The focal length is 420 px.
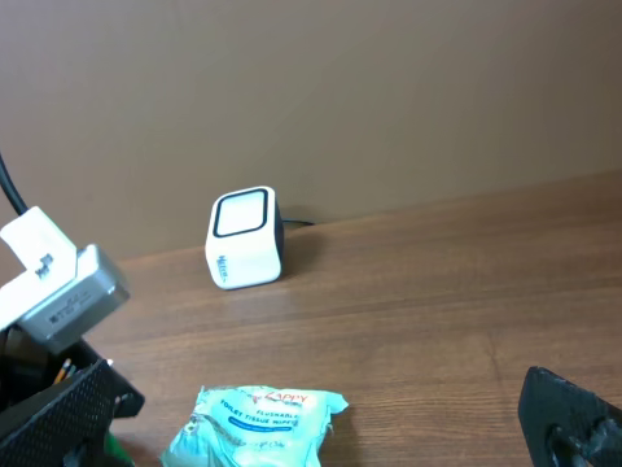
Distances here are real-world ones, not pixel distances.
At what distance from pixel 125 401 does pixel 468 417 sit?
0.756ft

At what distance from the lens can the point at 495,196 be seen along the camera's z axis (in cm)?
58.1

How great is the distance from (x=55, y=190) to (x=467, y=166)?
0.63 m

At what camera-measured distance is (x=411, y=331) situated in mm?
379

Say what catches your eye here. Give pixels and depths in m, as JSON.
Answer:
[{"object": "white scanner", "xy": [246, 239], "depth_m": 0.510}, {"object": "pale teal tissue pack", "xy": [257, 426], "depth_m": 0.293}]

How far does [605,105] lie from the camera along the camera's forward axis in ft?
1.72

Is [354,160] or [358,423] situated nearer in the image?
[358,423]

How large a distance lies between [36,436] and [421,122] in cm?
55.8

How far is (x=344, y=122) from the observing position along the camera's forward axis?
0.57 m

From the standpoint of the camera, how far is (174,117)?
595mm

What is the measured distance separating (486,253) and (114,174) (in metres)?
0.54

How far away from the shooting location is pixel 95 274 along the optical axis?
0.707 feet

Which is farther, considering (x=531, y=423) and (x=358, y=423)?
(x=358, y=423)

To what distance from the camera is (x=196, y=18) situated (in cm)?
53.3

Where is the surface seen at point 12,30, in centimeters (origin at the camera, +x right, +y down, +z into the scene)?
(-40.1, -27.2, 56.4)

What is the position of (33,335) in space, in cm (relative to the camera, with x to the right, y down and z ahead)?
(-14.4, 5.3, 21.9)

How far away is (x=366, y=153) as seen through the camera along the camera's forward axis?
58.9 centimetres

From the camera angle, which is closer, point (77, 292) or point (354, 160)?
point (77, 292)
